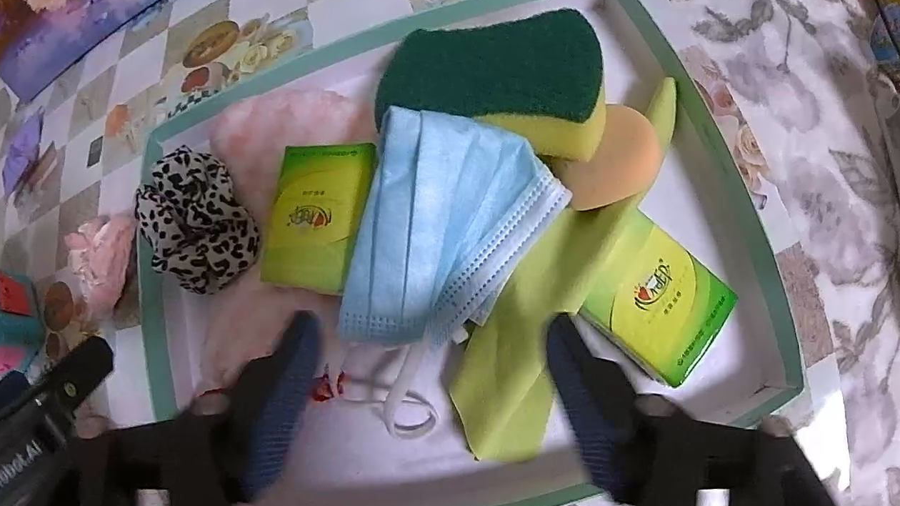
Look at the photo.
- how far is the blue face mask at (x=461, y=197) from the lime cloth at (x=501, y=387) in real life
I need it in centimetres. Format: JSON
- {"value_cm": 7.4}
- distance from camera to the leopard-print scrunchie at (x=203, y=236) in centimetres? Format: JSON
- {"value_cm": 19.1}
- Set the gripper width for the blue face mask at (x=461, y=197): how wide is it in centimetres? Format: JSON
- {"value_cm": 6.2}
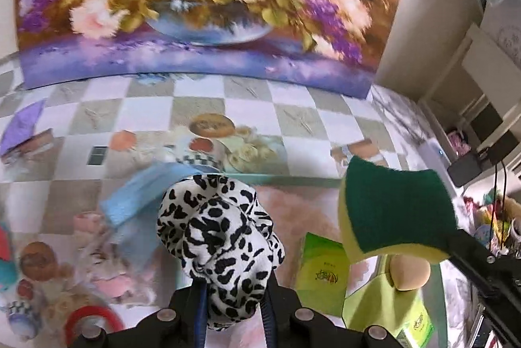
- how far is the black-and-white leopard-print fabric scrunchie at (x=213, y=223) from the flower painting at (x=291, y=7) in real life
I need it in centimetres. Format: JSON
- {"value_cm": 32.4}
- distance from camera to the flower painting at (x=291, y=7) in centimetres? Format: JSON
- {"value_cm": 24.2}
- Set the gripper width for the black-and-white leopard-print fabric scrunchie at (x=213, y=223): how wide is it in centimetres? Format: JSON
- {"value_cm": 4.4}
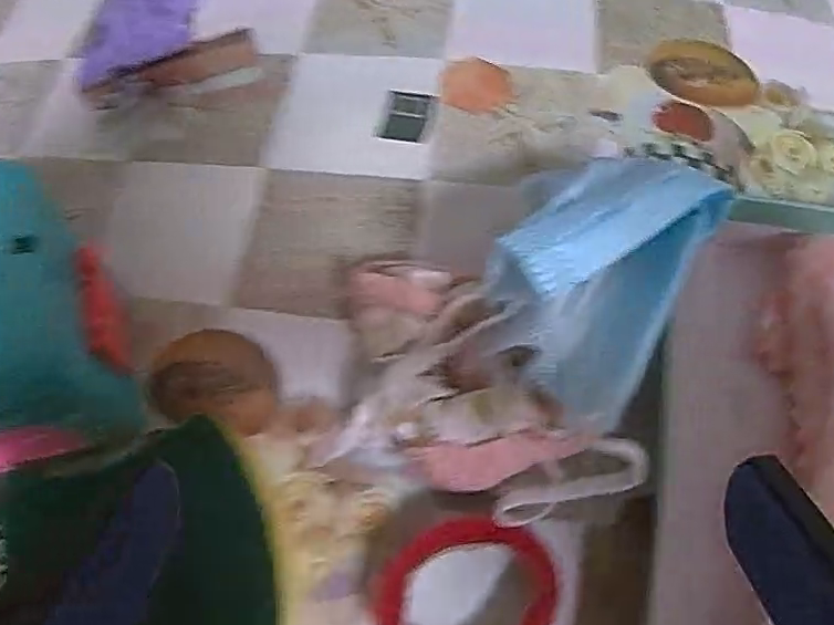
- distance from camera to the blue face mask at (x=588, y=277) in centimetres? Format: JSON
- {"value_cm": 17.7}
